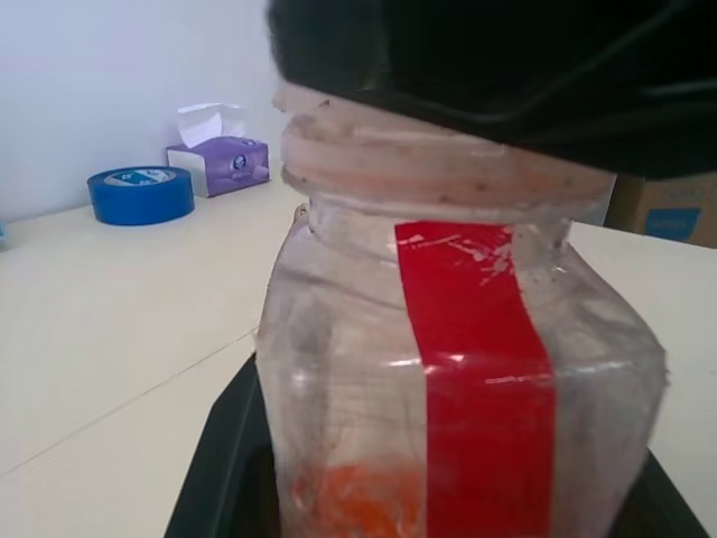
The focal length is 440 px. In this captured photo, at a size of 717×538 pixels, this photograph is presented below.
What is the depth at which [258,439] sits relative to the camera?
0.207ft

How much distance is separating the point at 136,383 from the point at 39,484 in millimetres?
73

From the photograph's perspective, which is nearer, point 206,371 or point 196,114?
point 206,371

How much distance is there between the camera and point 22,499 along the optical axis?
0.666ft

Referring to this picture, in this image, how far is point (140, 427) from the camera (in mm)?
242

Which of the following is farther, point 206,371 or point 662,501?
point 206,371

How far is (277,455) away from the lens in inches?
2.54

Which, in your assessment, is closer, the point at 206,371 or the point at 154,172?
the point at 206,371

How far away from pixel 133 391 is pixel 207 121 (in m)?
0.481

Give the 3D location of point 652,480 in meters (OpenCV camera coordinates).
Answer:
(0.042, 0.030, 0.063)

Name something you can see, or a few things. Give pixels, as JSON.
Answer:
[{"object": "bottle", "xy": [447, 392]}]

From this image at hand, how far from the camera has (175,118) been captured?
63.6 centimetres

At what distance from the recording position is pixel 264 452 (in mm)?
62

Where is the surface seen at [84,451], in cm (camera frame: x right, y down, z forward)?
(-14.2, 9.4, 22.7)

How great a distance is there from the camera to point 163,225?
52.1 cm

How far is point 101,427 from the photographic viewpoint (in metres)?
0.241

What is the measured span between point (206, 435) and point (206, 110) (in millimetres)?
658

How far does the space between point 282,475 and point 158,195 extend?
1.728 ft
